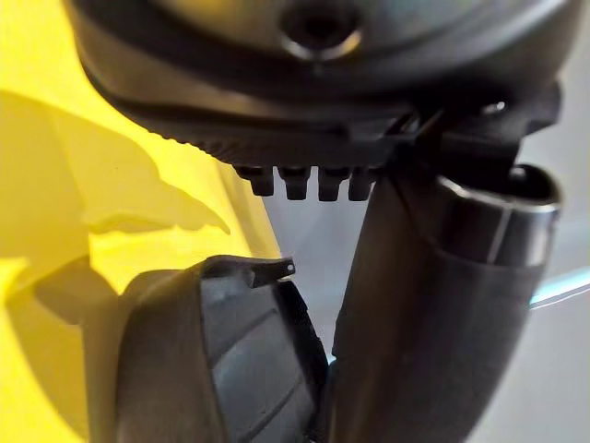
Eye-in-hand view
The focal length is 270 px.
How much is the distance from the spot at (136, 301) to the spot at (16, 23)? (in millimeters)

123

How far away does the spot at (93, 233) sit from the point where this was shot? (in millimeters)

115

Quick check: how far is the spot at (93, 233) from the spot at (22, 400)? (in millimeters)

64

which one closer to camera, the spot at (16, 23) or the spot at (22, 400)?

spot at (22, 400)

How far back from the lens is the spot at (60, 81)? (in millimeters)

120

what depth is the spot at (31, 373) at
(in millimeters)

76

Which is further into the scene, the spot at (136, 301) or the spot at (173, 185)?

spot at (173, 185)

